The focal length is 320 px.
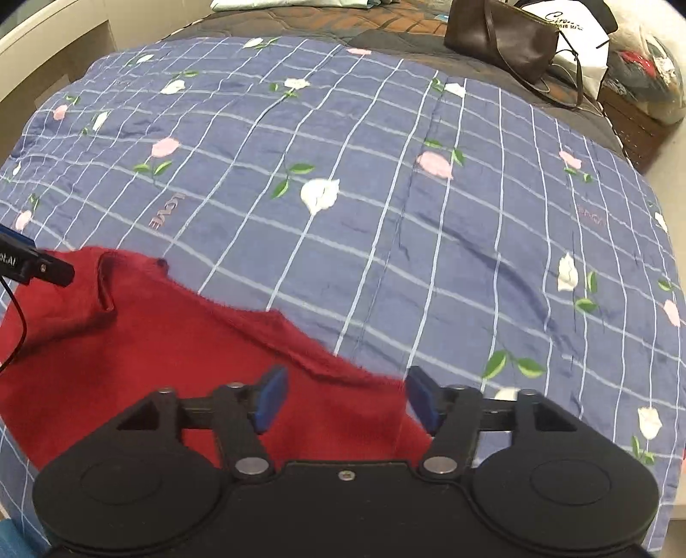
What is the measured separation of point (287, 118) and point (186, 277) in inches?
10.32

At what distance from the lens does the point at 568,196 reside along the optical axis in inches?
14.41

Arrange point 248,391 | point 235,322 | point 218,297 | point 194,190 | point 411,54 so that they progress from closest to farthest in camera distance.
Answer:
point 248,391 → point 235,322 → point 218,297 → point 194,190 → point 411,54

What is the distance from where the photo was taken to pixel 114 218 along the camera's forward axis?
1.066ft

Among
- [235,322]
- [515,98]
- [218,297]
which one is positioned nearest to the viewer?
[235,322]

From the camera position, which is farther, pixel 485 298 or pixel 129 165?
pixel 129 165

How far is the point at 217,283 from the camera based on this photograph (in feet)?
0.96

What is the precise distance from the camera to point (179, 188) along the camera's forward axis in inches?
13.71

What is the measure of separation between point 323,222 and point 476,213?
0.565 feet

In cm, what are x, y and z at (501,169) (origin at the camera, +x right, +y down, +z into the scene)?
(20.7, -17.0, 37.0)

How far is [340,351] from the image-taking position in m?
0.27

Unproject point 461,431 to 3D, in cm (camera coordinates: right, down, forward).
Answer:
(2.7, 3.2, 6.8)

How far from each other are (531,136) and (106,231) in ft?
2.12

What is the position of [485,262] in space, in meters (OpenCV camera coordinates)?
(0.145, -0.035, 0.314)

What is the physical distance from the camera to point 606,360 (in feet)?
0.89

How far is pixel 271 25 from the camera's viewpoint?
2.271 feet

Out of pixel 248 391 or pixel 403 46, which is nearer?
pixel 248 391

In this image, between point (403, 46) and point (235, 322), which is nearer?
point (235, 322)

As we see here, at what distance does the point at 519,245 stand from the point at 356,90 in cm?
33.8

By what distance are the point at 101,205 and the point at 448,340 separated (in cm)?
46.6

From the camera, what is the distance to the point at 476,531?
38mm

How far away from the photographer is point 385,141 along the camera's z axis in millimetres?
377

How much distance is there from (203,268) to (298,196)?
13.0cm
